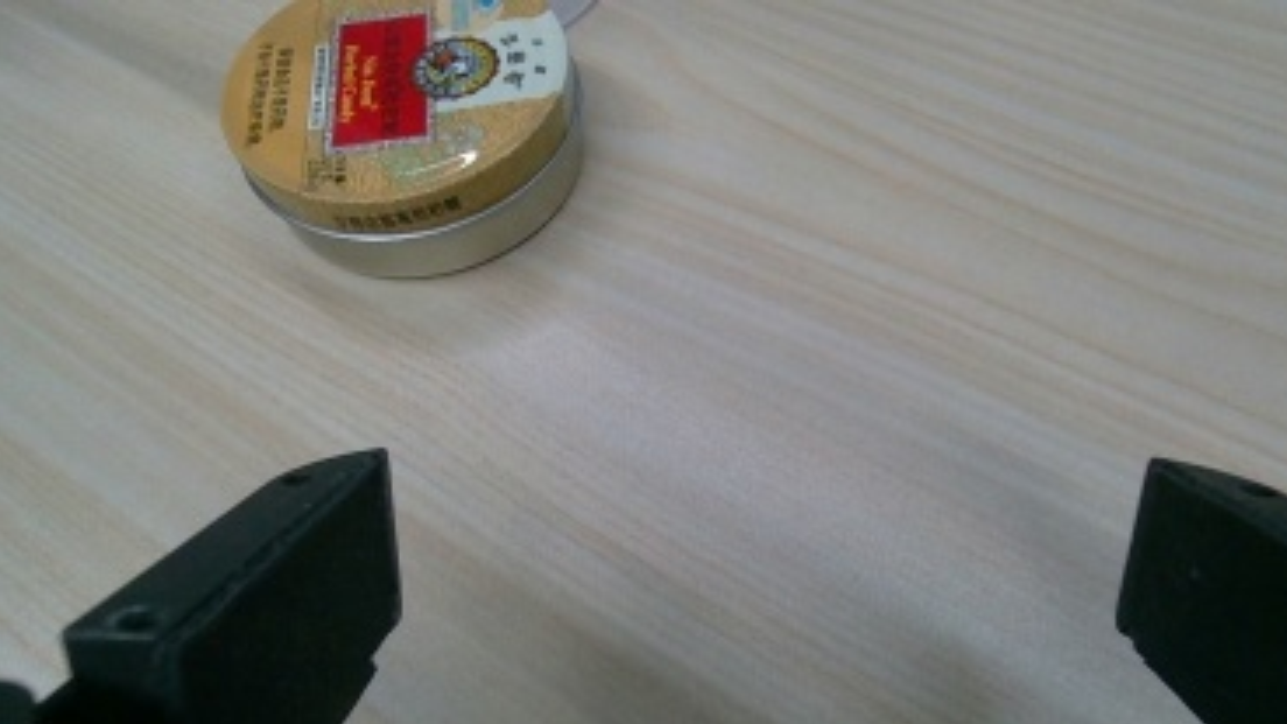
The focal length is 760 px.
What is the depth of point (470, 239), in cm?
14.8
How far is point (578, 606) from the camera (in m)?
0.126
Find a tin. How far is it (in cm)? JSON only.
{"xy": [400, 120], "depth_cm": 14.5}
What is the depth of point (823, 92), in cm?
18.0
